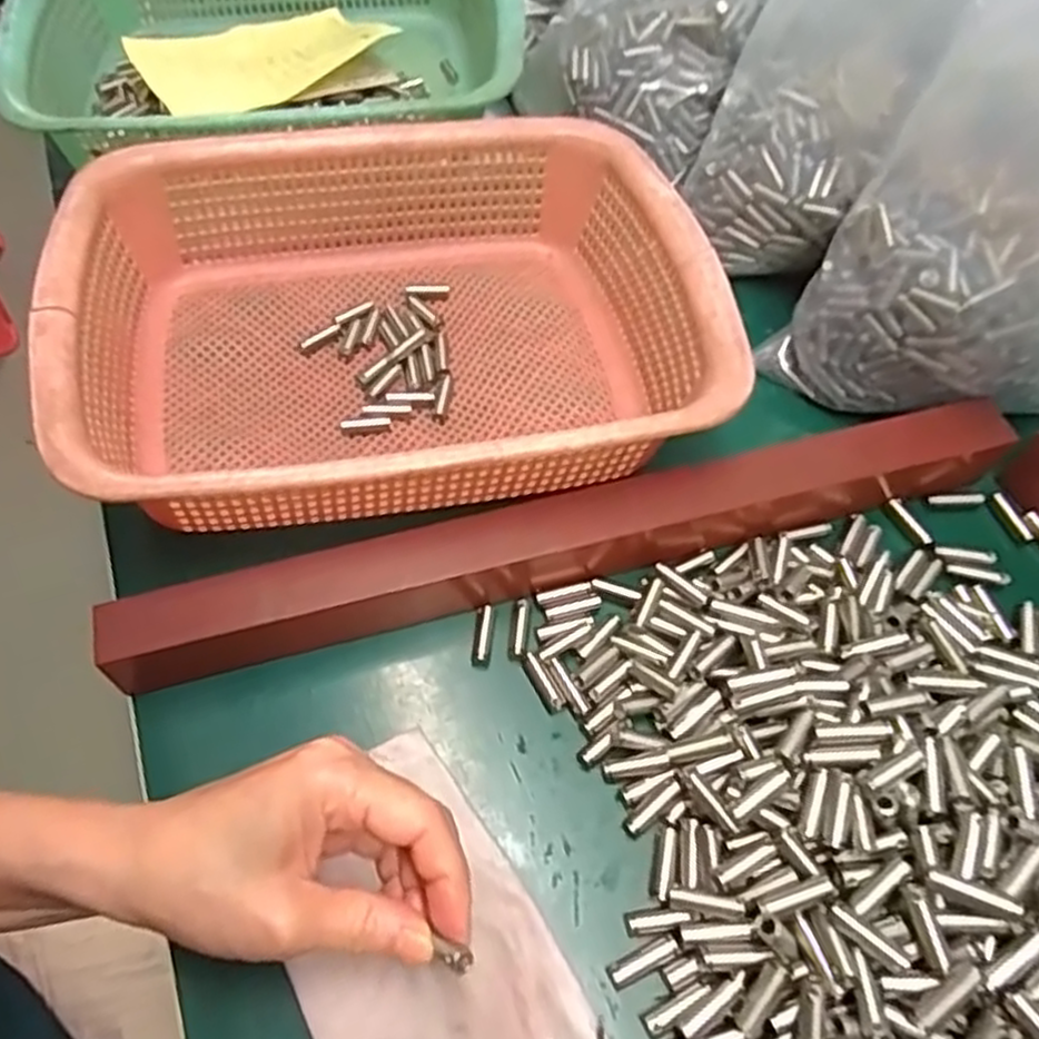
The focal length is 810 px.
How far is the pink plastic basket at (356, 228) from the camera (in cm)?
39.8
